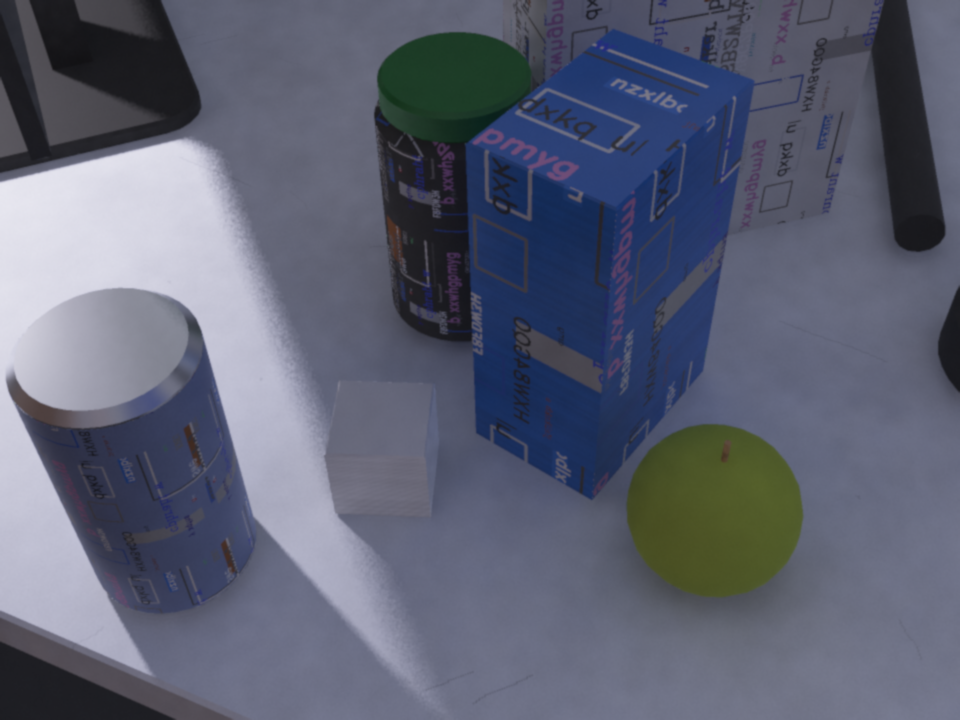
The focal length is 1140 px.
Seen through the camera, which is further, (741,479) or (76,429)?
(741,479)

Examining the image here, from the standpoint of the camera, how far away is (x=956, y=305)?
0.521 meters

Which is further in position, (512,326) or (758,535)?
(512,326)

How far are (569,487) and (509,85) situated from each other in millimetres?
172

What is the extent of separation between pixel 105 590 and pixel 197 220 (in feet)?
0.779

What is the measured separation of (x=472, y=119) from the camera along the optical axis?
46.0cm

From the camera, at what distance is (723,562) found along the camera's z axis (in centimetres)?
41.7

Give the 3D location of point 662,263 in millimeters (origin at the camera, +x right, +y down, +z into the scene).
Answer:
(69, -36, 430)

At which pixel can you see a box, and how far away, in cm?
[599, 252], 39.1 cm

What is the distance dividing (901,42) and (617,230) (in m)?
0.396

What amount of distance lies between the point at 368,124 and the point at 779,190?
24.5cm

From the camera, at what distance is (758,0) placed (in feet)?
1.657

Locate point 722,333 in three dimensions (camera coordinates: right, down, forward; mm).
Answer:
(118, -13, 557)

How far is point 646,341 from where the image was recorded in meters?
0.455

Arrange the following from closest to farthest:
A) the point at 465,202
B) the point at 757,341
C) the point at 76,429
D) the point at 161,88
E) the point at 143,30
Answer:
the point at 76,429
the point at 465,202
the point at 757,341
the point at 161,88
the point at 143,30

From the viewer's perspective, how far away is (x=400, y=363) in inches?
21.54

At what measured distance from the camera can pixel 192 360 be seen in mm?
386

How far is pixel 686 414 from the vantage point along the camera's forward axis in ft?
1.711
